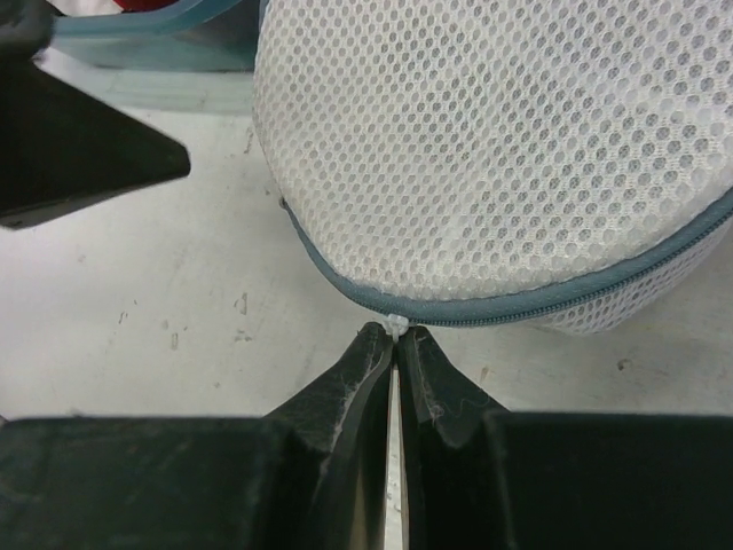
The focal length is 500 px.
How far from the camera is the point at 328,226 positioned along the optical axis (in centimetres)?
15.1

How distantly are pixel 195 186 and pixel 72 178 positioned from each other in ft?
0.632

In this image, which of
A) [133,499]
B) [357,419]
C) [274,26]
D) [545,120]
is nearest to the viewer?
[133,499]

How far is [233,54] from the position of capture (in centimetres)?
37.3

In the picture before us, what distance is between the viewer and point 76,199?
0.191m

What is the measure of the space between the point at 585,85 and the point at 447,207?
0.047 meters

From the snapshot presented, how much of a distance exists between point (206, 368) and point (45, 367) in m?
0.174

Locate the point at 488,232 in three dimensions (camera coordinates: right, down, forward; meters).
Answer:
(0.032, -0.011, 0.126)

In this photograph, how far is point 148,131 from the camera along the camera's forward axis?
0.193 m

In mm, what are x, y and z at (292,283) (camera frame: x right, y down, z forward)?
(-44, 5, 309)

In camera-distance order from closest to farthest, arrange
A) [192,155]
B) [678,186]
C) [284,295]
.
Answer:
[678,186]
[284,295]
[192,155]

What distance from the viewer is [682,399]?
0.194 metres

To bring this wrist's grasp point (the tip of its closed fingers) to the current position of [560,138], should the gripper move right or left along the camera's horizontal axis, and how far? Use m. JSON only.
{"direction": "right", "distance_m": 0.041}

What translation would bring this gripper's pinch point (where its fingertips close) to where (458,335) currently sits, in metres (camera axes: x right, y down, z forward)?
(0.038, 0.012, 0.100)

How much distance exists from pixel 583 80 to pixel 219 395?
0.885ft

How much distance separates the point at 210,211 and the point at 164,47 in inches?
5.27

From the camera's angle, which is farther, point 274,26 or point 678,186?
point 274,26

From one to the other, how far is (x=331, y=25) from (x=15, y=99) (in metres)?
0.122

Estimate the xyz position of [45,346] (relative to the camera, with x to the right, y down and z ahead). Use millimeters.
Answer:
(-257, 58, 417)

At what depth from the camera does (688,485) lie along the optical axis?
29mm

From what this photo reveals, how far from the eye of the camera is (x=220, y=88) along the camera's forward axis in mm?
398

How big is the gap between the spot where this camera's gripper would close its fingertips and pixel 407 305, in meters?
0.021

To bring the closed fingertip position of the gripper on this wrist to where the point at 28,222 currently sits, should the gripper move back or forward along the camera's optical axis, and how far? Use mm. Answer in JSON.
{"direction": "forward", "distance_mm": 53}

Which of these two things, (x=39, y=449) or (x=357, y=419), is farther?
(x=357, y=419)

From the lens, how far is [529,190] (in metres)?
0.124

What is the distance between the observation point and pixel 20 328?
1.453ft

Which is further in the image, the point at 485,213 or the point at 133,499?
the point at 485,213
